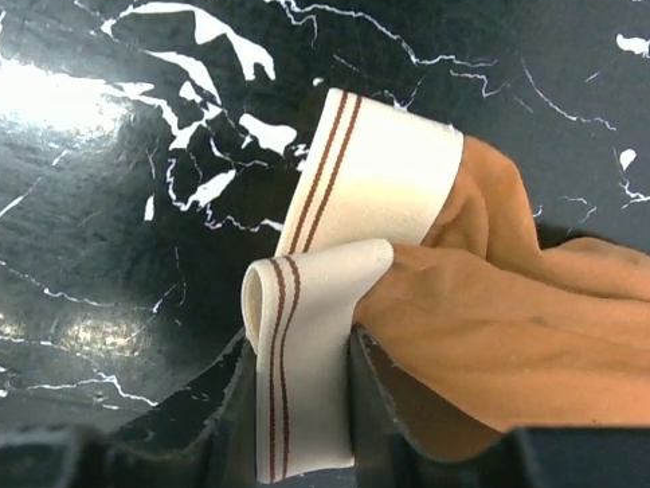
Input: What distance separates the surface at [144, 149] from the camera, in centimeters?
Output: approximately 12.8 cm
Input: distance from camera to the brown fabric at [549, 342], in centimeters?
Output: approximately 15.6 cm
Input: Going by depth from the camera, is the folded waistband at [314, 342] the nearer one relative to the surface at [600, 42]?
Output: yes
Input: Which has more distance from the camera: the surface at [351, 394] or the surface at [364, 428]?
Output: the surface at [351, 394]
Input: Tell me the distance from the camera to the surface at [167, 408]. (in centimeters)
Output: approximately 8.5 cm
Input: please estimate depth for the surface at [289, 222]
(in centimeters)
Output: approximately 13.7 cm
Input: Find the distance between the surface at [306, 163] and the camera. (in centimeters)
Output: approximately 13.4 cm
